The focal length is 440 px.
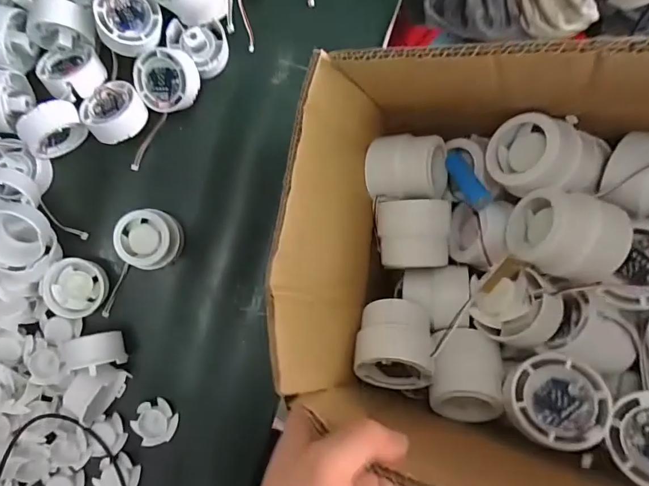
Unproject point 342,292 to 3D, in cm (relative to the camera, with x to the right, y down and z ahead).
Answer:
(1.2, 3.6, 31.5)

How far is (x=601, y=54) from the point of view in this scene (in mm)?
217

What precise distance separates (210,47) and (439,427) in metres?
0.38

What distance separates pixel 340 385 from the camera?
0.971 feet

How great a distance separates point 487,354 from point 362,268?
0.11 metres

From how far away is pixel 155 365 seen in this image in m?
0.41

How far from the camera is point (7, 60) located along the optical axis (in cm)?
36.6

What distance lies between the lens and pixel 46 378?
383 mm

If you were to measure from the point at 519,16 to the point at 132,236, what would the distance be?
2.050ft

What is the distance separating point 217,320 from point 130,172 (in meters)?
0.17

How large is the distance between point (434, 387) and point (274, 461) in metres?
0.13

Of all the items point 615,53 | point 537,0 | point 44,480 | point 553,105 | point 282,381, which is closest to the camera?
point 615,53

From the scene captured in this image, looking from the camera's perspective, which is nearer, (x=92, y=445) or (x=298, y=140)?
(x=298, y=140)

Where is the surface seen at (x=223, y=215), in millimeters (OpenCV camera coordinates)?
(-104, -28, 435)

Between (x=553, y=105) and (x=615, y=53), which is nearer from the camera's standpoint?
(x=615, y=53)

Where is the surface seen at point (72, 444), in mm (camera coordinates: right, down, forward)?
(-234, 187, 385)

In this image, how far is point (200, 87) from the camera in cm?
40.0

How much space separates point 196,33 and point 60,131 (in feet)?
0.49

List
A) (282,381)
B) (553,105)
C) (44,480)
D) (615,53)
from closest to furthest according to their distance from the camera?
1. (615,53)
2. (282,381)
3. (553,105)
4. (44,480)

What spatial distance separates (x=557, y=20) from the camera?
64.1 cm

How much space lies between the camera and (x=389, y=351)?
0.30 meters

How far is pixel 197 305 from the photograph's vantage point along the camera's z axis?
1.392 ft

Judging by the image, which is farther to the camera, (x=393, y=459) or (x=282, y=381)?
(x=282, y=381)
